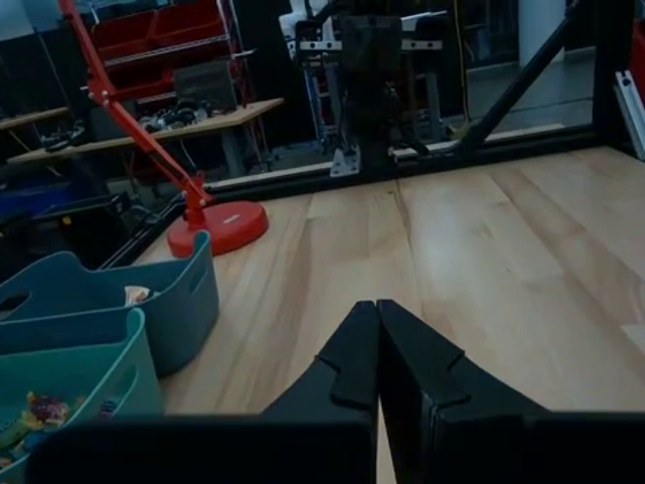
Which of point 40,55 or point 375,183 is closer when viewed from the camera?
point 375,183

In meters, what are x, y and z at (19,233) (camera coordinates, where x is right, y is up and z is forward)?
(-1.713, 0.049, 2.471)

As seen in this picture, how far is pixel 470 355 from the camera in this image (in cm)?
32.0

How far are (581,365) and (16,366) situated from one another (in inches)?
16.90

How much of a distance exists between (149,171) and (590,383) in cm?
390.0

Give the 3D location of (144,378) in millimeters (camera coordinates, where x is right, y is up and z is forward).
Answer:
(-122, -94, 299)

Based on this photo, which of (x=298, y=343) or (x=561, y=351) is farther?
(x=298, y=343)

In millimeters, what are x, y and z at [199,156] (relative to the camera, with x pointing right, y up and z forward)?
(-896, 621, 3194)

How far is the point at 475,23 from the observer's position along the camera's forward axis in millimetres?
4418

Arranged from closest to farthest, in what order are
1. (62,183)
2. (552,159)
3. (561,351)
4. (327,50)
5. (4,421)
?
(561,351) → (4,421) → (327,50) → (552,159) → (62,183)

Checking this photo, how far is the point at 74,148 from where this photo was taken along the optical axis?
9.356 feet

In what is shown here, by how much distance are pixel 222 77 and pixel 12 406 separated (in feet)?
10.30

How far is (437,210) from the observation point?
1.882 ft

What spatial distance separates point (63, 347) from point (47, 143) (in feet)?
10.75

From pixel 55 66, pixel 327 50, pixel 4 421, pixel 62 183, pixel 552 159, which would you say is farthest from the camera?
pixel 55 66

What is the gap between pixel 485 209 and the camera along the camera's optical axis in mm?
548

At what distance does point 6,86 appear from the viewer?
362.3 cm

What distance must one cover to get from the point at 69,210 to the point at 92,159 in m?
1.14

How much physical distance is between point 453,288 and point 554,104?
4.42 metres

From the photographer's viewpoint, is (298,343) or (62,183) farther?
(62,183)

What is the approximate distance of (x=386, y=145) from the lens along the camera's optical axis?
71.2 cm

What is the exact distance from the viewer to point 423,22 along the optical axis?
524 mm

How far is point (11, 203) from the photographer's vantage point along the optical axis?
9.413 feet
